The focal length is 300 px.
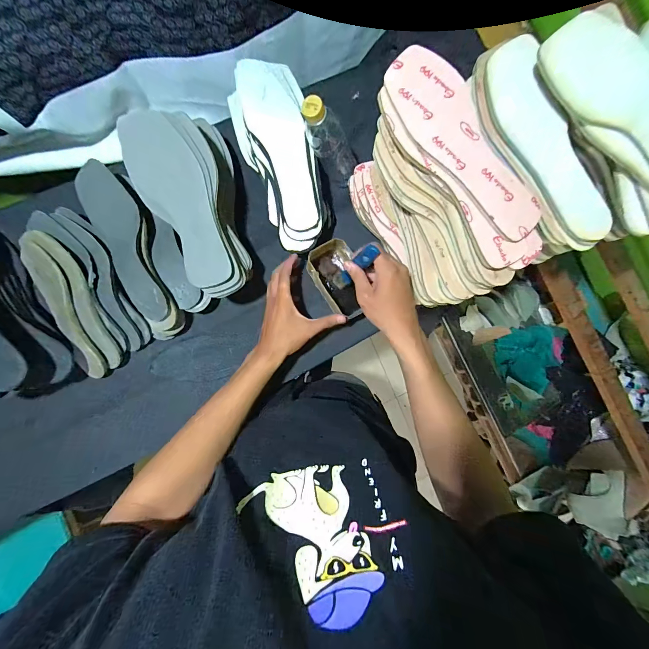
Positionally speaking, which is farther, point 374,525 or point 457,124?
point 457,124

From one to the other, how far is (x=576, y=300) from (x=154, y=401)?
81.6 cm

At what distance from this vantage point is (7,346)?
39.2 cm

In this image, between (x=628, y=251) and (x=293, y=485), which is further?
(x=628, y=251)

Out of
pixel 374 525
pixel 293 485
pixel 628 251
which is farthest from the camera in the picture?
pixel 628 251

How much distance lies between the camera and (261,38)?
0.588m

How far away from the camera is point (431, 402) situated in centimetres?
38.7

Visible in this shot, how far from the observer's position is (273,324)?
1.519ft

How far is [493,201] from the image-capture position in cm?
33.6

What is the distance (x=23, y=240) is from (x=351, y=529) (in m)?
0.627

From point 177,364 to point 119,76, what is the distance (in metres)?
0.568

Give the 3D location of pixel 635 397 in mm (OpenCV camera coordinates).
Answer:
(864, 204, 841)

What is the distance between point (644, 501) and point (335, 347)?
2.801ft

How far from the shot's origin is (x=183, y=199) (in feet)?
1.389

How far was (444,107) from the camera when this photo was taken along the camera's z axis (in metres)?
0.333

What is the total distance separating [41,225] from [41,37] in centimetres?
29.0

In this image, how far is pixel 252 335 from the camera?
53.0 centimetres

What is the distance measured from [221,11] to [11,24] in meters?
0.306

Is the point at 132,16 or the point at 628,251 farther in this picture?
the point at 628,251

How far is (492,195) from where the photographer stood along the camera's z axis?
1.104ft

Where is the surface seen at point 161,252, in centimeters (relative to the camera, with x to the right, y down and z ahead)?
(-26.4, -11.6, 49.1)

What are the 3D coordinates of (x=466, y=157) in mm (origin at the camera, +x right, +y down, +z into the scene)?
(156, -184, 332)

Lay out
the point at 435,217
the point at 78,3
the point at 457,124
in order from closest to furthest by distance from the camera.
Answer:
1. the point at 457,124
2. the point at 435,217
3. the point at 78,3
